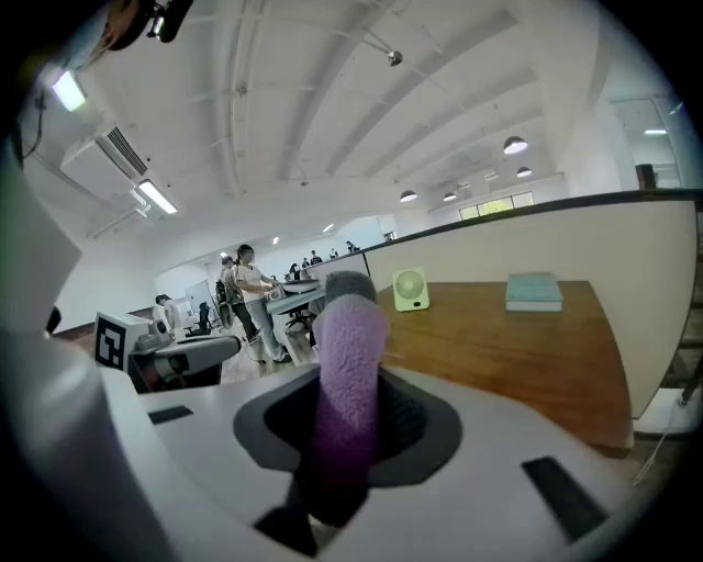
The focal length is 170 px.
Q: Can you tell me whether the spot at (328, 425) or the spot at (424, 184) is closer to the camera?
A: Looks like the spot at (328, 425).
Q: How far is the cloth at (348, 374) from where the picture was taken?
A: About 0.08 m from the camera.
Q: In this picture, how far from the camera is the spot at (350, 183)?
A: Looks like 4.49 m.
Q: Give me the range from the camera to the spot at (360, 225).
A: Estimated at 5.45 m.
